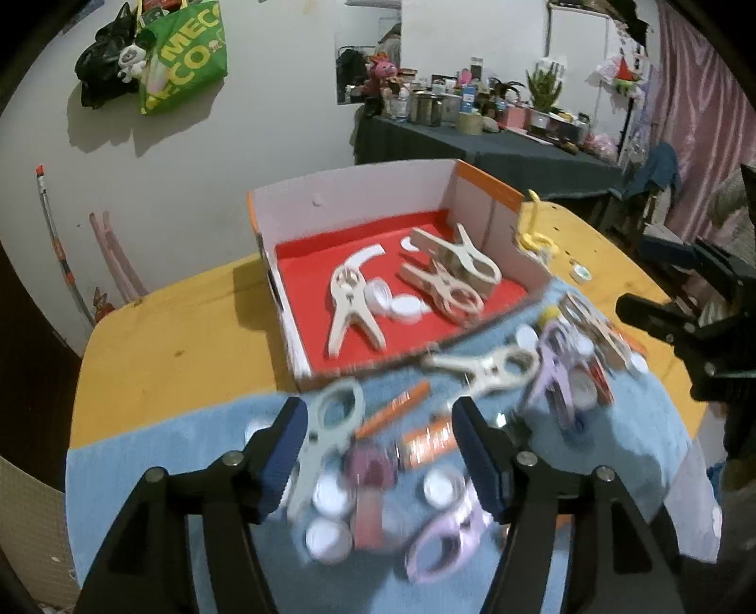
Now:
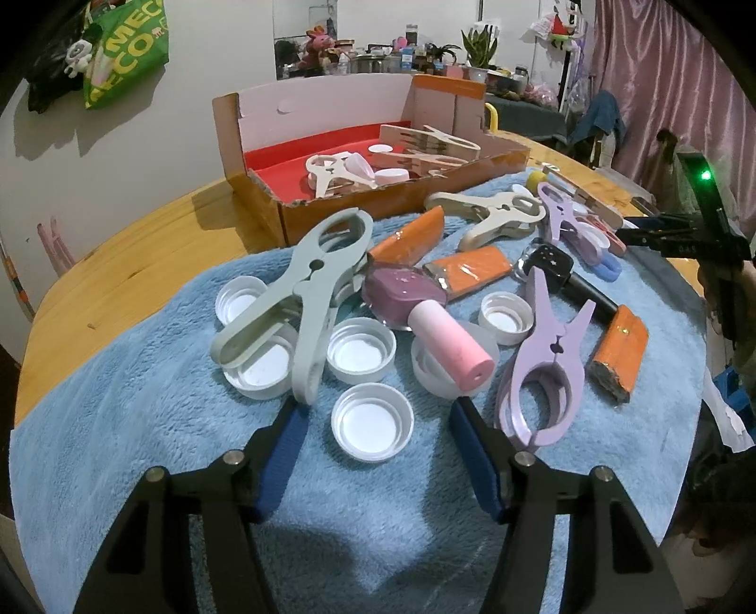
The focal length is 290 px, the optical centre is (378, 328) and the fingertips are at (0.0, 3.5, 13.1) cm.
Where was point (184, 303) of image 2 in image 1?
[224, 419]
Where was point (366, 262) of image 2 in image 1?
[349, 442]
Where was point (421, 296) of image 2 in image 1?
[371, 483]
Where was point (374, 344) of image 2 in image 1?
[343, 495]
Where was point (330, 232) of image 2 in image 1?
[330, 401]
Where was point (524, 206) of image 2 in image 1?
[518, 361]
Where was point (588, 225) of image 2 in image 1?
[582, 375]
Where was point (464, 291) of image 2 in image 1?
[419, 465]
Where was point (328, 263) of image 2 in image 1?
[321, 438]
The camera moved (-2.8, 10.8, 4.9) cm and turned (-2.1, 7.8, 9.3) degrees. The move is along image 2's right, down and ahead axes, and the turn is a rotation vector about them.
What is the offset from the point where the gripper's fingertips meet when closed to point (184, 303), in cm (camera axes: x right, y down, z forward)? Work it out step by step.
In image 1: (224, 419)
Lens distortion: too large to triangulate
Depth: about 13.8 cm
Right of the camera: about -11.0 cm
Down from the camera: about -1.4 cm
From the fingertips = (right, down, depth) - fingertips = (-11.0, -1.4, 13.8) - (0.0, 3.5, 13.1) = (-11.0, -4.9, 0.7) cm
Would closing now pinch that exact spot? no
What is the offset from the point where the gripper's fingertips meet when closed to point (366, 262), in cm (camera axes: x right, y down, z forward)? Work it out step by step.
In image 1: (349, 442)
Lens distortion: small
Corrected for the turn = (349, 442) rotated by (2.1, -7.8, -9.3) degrees = (327, 438)
Shift in y = 438 - 262 = 176 px
Pixels from centre = 438 - 328 = 110 px
Depth = (focal length * move down - pixels from centre * move ahead) / shift = (290 * 10.8 - 110 * 4.9) / 176 = (3132 - 539) / 176 = 2593 / 176 = 14.7 cm
Right of the camera = (x - centre x) * depth / focal length = (366 - 378) * 14.7 / 290 = -0.6 cm
Down from the camera = (y - centre y) * depth / focal length = (262 - 328) * 14.7 / 290 = -3.3 cm
From the fingertips = (right, down, depth) - fingertips = (-0.6, -3.3, 14.7) - (0.0, 3.5, 13.1) = (-0.6, -6.8, 1.6) cm
Would closing now pinch that exact spot? no
